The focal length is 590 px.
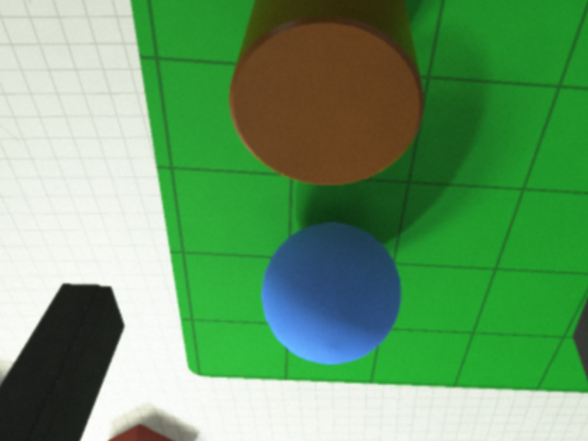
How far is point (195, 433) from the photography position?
384 millimetres

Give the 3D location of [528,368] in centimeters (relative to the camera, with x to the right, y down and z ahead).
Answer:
(12.9, 8.2, 32.1)

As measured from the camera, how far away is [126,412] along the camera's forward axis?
1.215 feet

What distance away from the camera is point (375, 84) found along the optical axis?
14.7 centimetres

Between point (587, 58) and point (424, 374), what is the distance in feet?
0.64

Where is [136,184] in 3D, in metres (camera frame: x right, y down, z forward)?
(-0.064, -0.015, 0.251)

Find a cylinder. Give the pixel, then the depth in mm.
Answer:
(328, 67), 145 mm

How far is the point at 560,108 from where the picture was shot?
0.695 feet

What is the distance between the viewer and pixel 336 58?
143mm

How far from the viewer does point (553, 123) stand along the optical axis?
216mm

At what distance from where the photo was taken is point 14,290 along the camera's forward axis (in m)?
0.30

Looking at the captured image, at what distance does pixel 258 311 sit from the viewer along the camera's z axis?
0.983 ft

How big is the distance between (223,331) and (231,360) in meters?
0.03

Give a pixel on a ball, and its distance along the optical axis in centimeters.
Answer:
(331, 293), 21.6 centimeters

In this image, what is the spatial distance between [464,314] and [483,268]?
3.4 centimetres

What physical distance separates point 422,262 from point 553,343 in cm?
9.7
